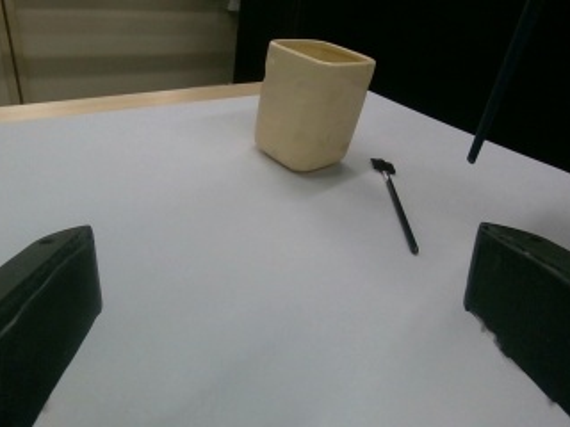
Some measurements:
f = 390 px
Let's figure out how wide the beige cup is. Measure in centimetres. 10.0 centimeters.
